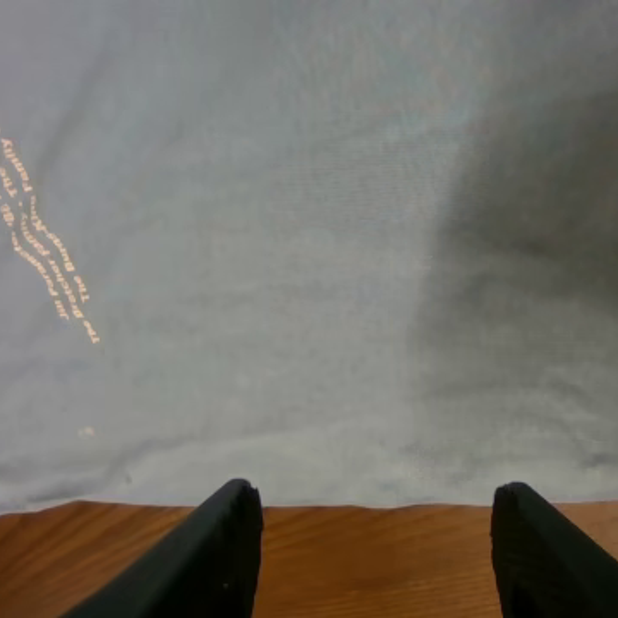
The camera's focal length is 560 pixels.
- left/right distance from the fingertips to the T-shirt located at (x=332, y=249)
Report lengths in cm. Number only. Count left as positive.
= 1.6
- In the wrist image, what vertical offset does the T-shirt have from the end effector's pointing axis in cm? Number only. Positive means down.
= -0.8
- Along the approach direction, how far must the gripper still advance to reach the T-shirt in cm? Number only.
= 11.6
